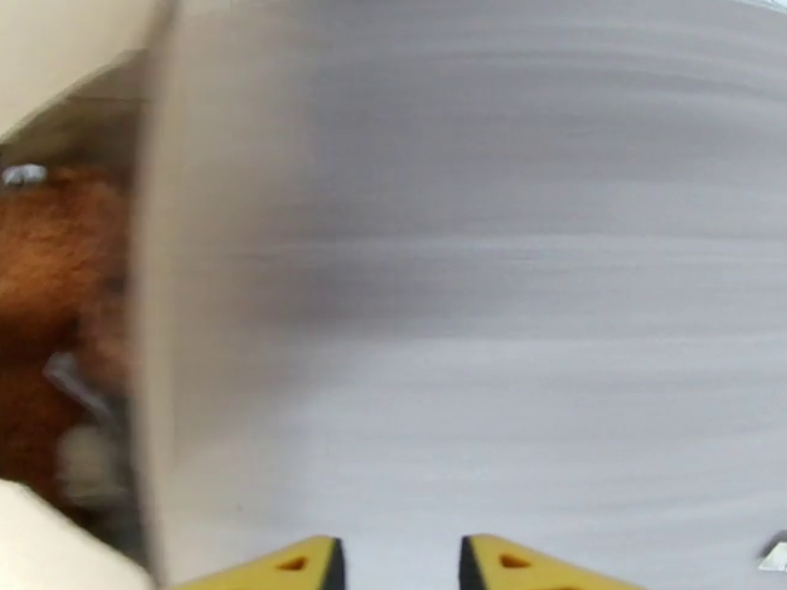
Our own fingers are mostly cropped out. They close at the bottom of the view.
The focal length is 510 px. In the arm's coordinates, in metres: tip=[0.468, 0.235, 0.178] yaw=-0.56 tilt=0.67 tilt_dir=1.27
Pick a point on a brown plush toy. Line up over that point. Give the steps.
Brown plush toy: pixel (48, 244)
Going straight down, the gripper lands at: (477, 451)
Error right in the picture ≈ -0.154 m
Error up in the picture ≈ 0.083 m
Picture right, in the arm's axes = (cos(yaw), sin(yaw)) = (cos(-0.56), sin(-0.56)) = (0.847, -0.531)
Picture up, in the arm's axes = (-sin(yaw), cos(yaw)) = (0.531, 0.847)
Move = error right · picture right + error up · picture up = -0.154 · (0.847, -0.531) + 0.083 · (0.531, 0.847) = (-0.086, 0.152) m
Goal = tip + move = (0.468, 0.235) + (-0.086, 0.152) = (0.382, 0.387) m
Length of the move = √((-0.086)² + 0.152²) = 0.175 m
Lined up to begin with (within 0.02 m)? 0.175 ≥ 0.02, so no
